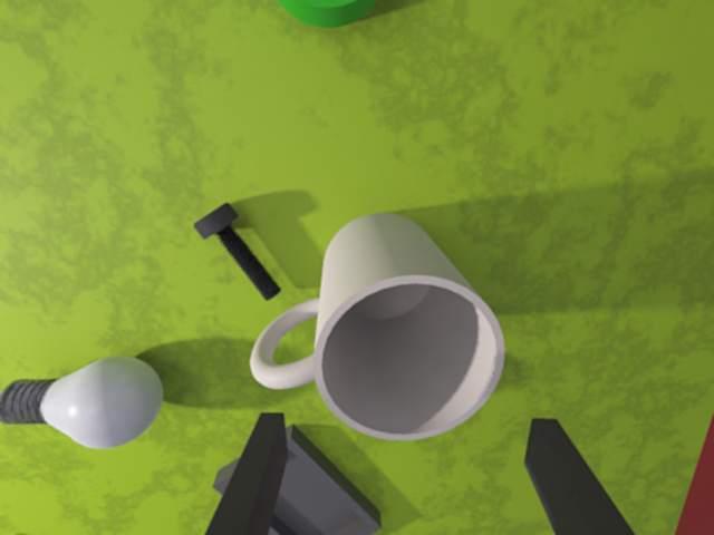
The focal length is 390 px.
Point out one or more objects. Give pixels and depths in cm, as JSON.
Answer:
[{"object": "bolt", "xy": [237, 249], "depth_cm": 21.4}, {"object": "bulb", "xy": [89, 401], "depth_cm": 20.6}, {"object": "mug", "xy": [391, 334], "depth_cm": 22.6}, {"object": "tray", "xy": [311, 496], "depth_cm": 29.4}]

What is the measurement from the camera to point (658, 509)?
0.321m

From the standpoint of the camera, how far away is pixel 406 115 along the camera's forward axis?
8.21 inches

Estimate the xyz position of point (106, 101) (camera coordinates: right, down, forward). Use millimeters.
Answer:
(-129, -85, 200)

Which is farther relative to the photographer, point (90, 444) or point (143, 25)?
point (90, 444)

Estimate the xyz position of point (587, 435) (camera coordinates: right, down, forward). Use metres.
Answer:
(0.173, 0.126, 0.290)

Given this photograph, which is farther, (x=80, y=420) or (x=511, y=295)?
(x=511, y=295)

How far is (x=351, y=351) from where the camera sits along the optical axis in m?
0.197

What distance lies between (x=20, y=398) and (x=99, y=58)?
0.189 m

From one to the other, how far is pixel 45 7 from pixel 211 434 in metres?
0.262

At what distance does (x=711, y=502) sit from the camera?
4.061 ft

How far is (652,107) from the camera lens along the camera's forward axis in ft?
0.699

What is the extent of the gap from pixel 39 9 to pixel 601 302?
0.351m

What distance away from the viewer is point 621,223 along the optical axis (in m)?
0.235

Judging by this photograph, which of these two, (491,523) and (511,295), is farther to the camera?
(491,523)

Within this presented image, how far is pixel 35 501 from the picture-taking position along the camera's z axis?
0.942 feet

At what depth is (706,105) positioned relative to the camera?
8.43 inches

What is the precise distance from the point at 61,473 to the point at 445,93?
36.3cm
